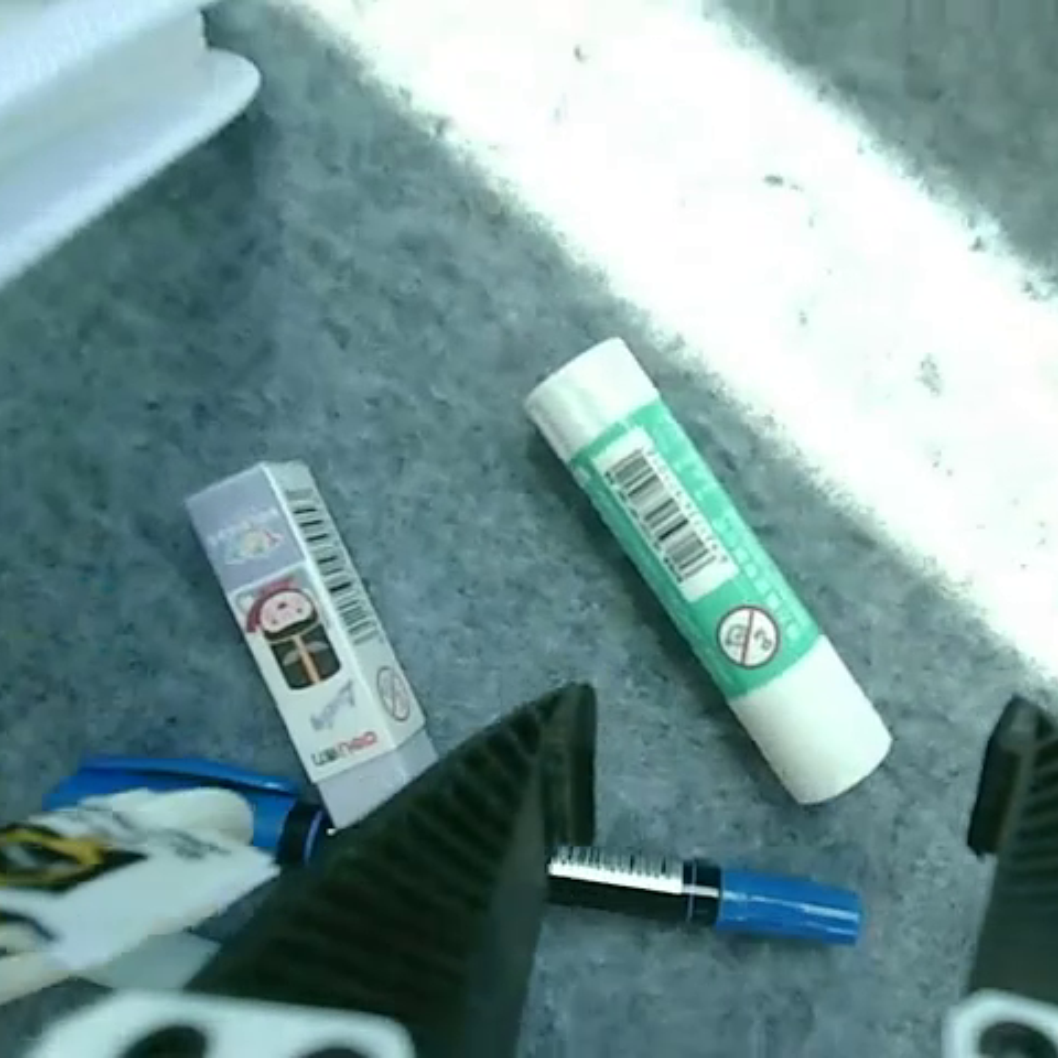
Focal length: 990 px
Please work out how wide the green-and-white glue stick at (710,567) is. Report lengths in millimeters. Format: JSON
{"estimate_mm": 19}

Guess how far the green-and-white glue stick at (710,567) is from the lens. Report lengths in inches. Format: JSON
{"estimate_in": 6.2}

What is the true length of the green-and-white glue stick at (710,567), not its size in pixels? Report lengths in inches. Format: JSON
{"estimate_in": 3.2}

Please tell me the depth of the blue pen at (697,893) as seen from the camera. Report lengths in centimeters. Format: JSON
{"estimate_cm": 17.0}

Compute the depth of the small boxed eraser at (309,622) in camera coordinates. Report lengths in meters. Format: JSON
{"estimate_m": 0.160}

